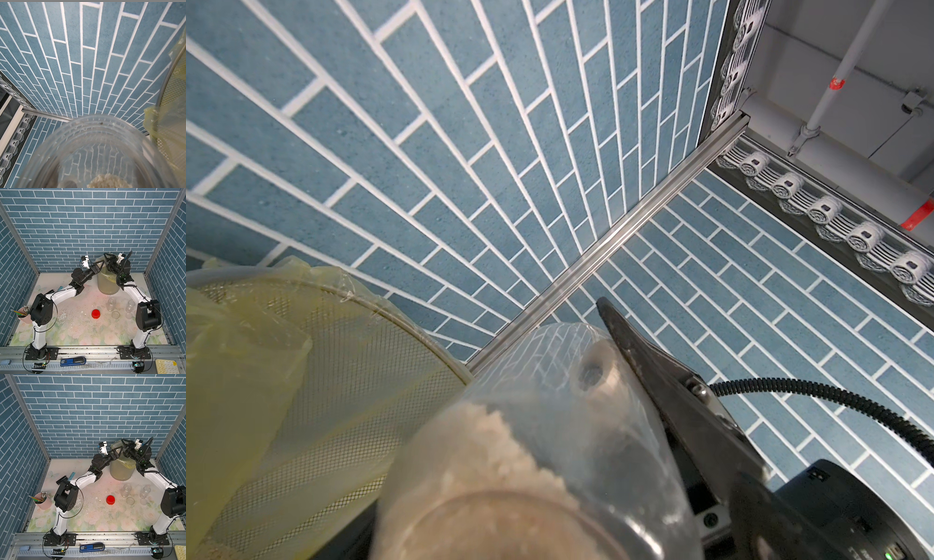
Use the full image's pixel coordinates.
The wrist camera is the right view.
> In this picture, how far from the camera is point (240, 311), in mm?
Close to 181 millimetres.
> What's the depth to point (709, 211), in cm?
Roughly 67.6 centimetres.
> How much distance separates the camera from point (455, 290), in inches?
The depth is 19.4 inches.
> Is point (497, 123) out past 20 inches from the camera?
nope
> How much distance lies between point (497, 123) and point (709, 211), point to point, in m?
Around 0.506 metres, point to point.
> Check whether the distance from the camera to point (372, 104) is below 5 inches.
nope
